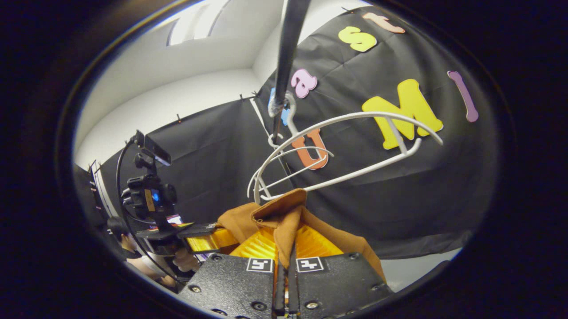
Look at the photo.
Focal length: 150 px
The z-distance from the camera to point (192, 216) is 934 mm.
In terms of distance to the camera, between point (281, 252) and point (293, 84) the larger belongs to point (293, 84).
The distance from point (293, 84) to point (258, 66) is 1442 mm.
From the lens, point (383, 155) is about 573 mm away.
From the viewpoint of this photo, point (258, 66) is 1731 mm away.
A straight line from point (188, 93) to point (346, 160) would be 2327 mm long.
